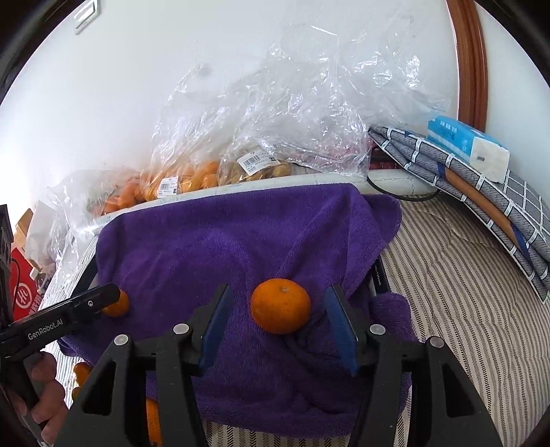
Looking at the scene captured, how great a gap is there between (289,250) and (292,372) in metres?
0.105

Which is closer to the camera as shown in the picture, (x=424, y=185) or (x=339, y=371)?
(x=339, y=371)

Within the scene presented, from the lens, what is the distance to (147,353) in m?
0.061

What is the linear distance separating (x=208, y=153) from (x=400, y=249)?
316 mm

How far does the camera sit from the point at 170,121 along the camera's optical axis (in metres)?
0.316

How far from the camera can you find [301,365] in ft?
0.385

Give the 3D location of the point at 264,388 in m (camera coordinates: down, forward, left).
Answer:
(0.100, 0.110, 0.010)

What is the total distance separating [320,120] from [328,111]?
1.9 centimetres

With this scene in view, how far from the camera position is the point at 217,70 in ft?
0.905

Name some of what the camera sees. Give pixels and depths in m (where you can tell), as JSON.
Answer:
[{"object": "striped bedding", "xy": [457, 292], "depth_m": 0.131}, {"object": "round mandarin", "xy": [280, 306], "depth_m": 0.126}, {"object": "folded grey blanket", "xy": [474, 193]}, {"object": "kumquat", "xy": [117, 304], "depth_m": 0.156}, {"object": "tissue pack", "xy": [467, 144]}]

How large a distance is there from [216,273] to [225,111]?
0.266 meters

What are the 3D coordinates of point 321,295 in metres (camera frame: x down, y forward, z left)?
(0.046, 0.152, -0.031)

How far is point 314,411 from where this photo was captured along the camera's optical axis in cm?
9.2

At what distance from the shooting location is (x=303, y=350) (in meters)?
0.124

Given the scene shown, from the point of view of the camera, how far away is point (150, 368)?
2.38 inches

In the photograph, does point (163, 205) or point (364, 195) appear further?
point (163, 205)

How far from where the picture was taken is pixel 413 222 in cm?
20.3

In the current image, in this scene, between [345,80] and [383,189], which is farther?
[383,189]
